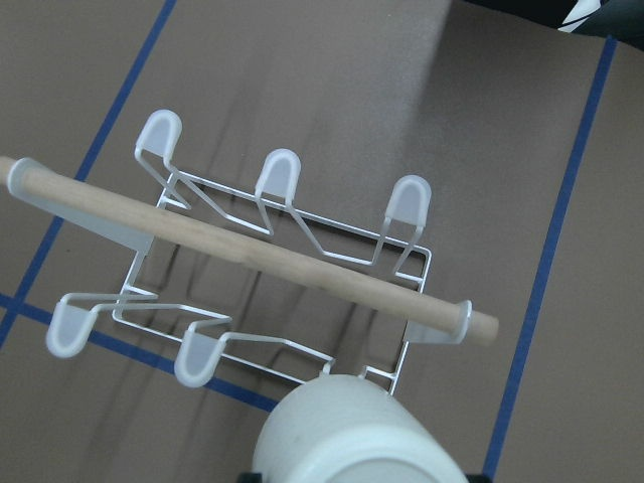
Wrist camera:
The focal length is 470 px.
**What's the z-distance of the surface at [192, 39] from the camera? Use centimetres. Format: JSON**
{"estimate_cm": 43.6}

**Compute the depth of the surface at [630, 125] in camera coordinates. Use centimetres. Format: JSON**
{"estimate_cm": 41.1}

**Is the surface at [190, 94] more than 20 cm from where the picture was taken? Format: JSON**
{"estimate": true}

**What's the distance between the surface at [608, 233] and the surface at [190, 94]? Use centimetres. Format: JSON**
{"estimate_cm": 38.4}

